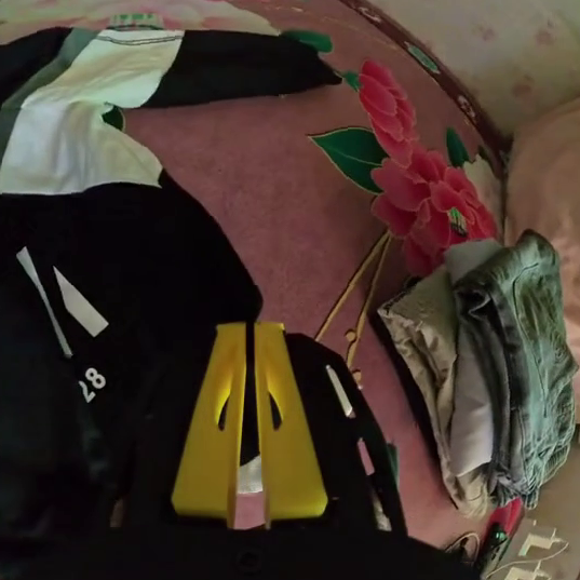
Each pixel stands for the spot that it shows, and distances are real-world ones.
range the spot at x=153, y=267 to the spot at x=190, y=487 - 27.3 centimetres
range the spot at x=105, y=166 to the spot at x=459, y=473 - 60.4 centimetres
range the spot at x=485, y=408 to the spot at x=517, y=367 - 8.1 centimetres
the spot at x=485, y=408/the spot at x=105, y=166 closer to camera - the spot at x=105, y=166
